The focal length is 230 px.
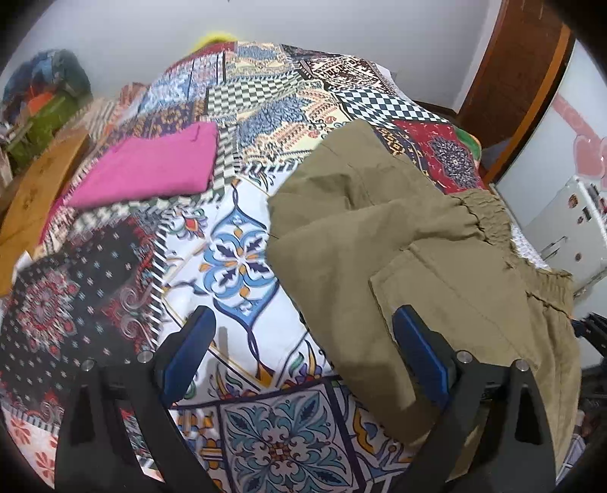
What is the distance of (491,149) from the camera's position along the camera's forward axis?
119.4 cm

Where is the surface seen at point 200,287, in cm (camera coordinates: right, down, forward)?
(-7.7, 3.2, 15.9)

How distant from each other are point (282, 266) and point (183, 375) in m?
0.090

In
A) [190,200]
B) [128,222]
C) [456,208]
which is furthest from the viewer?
[190,200]

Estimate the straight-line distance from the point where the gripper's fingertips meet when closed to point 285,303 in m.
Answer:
0.018

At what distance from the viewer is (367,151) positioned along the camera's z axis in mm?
215

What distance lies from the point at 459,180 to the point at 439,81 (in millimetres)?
1977

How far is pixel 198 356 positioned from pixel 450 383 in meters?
0.098

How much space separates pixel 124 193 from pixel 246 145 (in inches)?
6.91

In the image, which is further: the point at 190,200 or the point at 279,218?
the point at 190,200

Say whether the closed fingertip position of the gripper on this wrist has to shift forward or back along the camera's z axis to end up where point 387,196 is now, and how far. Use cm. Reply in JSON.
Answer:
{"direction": "forward", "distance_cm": 6.2}

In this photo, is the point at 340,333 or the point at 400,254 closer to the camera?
the point at 340,333

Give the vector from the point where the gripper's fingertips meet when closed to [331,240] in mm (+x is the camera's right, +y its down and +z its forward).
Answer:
(16, -37, 4)

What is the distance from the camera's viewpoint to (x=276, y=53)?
0.489 m

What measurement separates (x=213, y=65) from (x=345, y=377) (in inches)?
25.50

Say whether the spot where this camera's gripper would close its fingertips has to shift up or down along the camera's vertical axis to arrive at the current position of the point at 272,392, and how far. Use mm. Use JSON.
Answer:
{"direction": "down", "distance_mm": 47}

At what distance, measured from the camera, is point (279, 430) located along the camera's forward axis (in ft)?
0.297

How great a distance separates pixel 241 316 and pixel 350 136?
200 millimetres

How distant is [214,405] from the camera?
0.110 metres

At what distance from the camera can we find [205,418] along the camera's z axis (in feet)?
0.344

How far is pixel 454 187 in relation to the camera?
0.282 meters

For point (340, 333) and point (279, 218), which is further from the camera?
point (279, 218)

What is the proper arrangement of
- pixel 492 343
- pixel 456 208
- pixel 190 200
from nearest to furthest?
pixel 492 343 → pixel 456 208 → pixel 190 200

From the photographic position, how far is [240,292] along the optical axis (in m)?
0.154

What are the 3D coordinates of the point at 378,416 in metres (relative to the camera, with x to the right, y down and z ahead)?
(0.036, 0.083, 0.086)

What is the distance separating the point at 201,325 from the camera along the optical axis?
0.093 metres

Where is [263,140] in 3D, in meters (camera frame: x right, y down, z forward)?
(-0.049, -0.123, 0.253)
